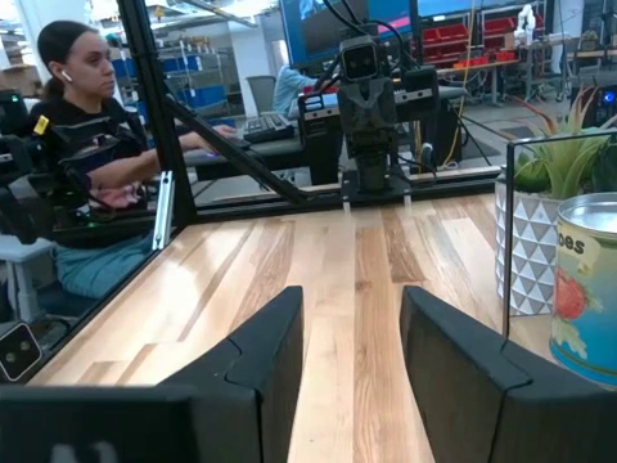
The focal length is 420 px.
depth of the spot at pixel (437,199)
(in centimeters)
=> ~65.7 centimetres
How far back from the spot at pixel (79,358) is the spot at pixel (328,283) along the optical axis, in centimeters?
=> ~7.0 centimetres
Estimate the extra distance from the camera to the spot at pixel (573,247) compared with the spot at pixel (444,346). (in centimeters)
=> ~16.6 centimetres
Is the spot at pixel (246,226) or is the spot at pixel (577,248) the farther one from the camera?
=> the spot at pixel (246,226)
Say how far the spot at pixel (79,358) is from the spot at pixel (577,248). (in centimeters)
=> ~41.8 centimetres
